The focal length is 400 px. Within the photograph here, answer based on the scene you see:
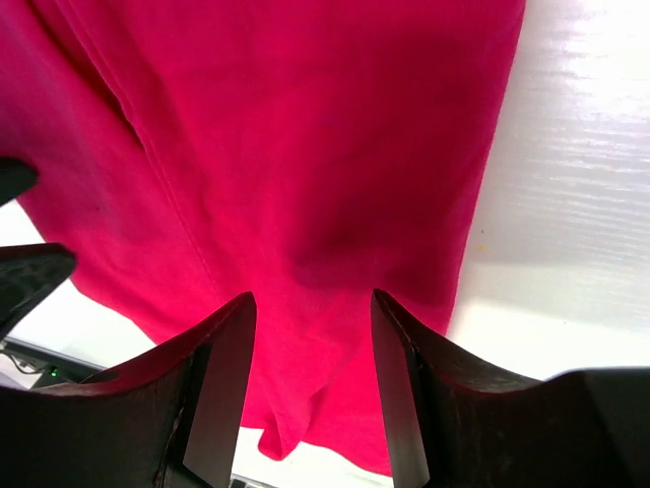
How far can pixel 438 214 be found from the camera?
0.409 ft

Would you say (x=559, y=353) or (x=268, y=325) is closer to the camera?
(x=559, y=353)

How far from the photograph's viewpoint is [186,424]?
0.247 feet

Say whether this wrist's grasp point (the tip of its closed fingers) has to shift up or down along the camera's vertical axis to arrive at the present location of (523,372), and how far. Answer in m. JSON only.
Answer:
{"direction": "down", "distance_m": 0.041}

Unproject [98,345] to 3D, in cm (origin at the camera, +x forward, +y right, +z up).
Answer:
(40.3, -23.2, -9.9)

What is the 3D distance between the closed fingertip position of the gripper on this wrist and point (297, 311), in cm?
3.9

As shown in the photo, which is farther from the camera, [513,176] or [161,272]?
[161,272]

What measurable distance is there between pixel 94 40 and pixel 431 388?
131 millimetres

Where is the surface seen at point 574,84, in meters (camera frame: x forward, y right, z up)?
(0.094, 0.059, 0.038)

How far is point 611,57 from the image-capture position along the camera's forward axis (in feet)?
0.29

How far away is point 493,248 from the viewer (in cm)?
14.0

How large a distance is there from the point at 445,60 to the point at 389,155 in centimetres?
3.1

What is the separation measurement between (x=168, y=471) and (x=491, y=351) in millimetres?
158

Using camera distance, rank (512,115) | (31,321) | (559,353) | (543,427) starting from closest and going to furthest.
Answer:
(543,427) < (512,115) < (559,353) < (31,321)

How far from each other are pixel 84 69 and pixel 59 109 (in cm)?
2.8

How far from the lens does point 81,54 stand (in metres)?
0.13

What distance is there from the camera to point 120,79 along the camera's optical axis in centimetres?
12.5

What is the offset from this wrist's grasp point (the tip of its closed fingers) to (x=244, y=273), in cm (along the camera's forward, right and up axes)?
(3.6, -3.3, 0.7)

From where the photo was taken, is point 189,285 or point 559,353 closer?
point 559,353

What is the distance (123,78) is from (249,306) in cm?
8.3

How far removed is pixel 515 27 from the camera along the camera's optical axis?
85mm

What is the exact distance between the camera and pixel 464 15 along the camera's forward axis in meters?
0.09

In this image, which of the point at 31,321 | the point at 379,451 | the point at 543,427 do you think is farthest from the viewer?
the point at 31,321

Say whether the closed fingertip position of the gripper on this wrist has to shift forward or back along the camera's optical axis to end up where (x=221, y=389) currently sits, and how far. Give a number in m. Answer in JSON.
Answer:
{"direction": "back", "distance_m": 0.050}

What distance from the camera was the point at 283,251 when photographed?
0.523ft

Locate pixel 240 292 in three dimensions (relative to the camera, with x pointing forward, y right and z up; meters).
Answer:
(0.196, -0.042, -0.022)

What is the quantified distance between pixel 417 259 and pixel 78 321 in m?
0.35
